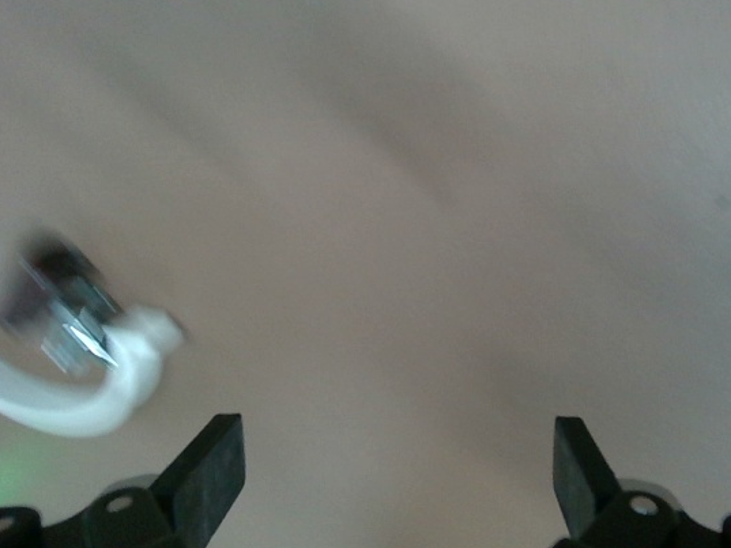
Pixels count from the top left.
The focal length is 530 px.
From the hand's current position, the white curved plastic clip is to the left.
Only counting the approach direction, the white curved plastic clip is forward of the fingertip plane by 146 mm.
